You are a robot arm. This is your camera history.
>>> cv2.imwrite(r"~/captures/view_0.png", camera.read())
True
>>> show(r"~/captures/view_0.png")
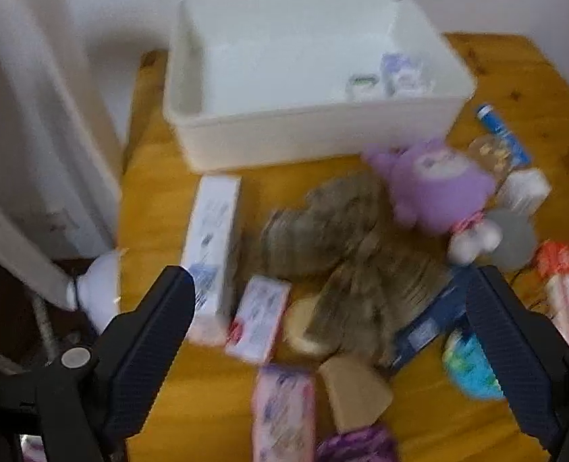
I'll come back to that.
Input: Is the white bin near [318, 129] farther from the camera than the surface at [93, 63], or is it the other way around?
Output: surface at [93, 63]
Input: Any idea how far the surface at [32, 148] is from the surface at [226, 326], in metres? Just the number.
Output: 0.618
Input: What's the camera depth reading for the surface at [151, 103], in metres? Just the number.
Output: 0.502
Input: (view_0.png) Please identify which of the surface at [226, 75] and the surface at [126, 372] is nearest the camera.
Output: surface at [126, 372]
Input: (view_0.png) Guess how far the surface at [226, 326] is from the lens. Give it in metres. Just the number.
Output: 0.315
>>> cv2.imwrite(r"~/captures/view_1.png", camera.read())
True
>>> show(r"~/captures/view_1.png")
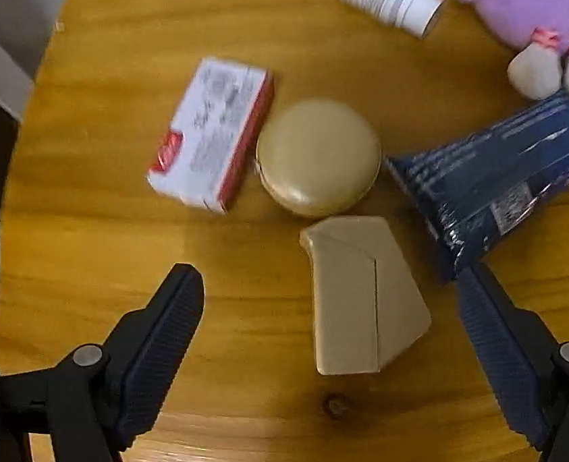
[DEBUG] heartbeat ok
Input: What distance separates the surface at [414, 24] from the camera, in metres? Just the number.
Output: 0.184
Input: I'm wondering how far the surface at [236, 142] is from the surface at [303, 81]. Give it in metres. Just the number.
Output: 0.050
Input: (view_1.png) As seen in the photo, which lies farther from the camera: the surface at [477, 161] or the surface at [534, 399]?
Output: surface at [477, 161]
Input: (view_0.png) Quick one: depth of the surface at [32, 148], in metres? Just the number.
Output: 0.684
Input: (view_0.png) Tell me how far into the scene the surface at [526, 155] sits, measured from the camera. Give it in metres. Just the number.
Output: 0.425
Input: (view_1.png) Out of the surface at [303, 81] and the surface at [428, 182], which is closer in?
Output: surface at [428, 182]
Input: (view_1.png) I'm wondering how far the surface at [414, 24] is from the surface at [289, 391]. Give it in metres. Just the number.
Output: 0.187
